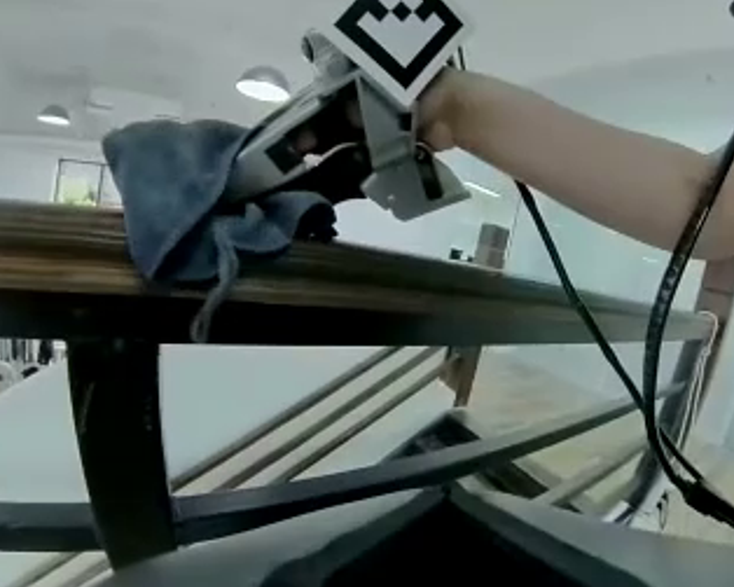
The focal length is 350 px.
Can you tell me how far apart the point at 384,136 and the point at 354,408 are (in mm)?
1906

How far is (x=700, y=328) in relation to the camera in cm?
71.0

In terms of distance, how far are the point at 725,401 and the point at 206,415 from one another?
11.742 ft

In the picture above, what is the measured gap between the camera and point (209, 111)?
5188 mm

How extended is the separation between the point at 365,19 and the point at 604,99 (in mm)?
4091

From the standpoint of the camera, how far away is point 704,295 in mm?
918

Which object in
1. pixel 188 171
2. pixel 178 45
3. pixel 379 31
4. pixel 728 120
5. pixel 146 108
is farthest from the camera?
pixel 146 108

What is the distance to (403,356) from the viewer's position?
205.4cm

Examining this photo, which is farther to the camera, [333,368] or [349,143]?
[333,368]

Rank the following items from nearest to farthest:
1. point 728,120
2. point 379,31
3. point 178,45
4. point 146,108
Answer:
point 379,31, point 728,120, point 178,45, point 146,108

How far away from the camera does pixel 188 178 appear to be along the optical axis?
19.5 cm

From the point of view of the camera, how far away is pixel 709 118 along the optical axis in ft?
6.614

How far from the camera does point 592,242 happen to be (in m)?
3.107

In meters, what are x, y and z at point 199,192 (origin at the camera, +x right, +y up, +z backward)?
(-0.094, 0.056, -0.194)

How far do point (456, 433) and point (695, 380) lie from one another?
1.436m

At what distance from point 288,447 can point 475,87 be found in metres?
1.954

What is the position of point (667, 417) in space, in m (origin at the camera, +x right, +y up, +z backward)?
(0.983, -0.410, -0.859)

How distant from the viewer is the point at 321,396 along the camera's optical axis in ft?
6.079

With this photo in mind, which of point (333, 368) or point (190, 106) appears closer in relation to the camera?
point (333, 368)

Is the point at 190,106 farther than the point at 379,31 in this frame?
Yes

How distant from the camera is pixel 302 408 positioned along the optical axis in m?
1.823

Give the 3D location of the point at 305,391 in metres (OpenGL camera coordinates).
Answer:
(-0.336, -0.512, -1.840)

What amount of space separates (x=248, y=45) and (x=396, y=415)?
4146mm
